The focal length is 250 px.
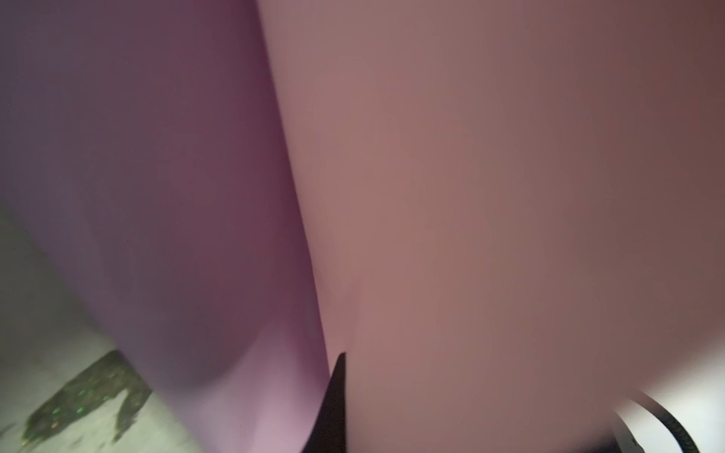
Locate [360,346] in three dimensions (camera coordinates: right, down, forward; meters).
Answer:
(0.002, 0.045, 0.099)

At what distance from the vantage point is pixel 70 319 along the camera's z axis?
2.70 inches

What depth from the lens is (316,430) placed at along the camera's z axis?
0.201 ft

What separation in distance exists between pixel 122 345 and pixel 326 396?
66mm

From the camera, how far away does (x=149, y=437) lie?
0.297 feet

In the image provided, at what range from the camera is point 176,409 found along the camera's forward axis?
0.099m

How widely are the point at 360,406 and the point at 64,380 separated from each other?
0.080 metres

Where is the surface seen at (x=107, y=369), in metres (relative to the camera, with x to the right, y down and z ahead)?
(-0.075, 0.041, 0.077)

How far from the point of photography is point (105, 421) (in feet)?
0.256

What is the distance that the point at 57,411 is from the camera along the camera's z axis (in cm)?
6.8

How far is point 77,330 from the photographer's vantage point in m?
0.070

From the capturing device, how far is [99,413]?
3.01 inches

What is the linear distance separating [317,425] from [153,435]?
0.074 m

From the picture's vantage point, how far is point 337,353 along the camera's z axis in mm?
112

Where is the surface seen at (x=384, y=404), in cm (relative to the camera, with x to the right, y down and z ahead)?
(1.0, 5.9, 8.9)
